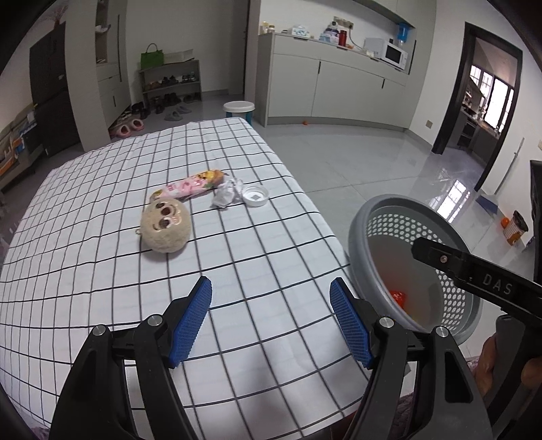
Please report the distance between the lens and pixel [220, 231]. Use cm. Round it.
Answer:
26 centimetres
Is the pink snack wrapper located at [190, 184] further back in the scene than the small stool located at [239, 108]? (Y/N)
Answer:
N
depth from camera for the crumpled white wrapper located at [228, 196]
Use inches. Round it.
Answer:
11 inches
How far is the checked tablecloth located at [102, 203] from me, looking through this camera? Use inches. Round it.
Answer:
11 inches
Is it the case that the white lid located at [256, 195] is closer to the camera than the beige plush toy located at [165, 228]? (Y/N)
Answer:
N
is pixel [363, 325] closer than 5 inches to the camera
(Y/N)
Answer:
Y
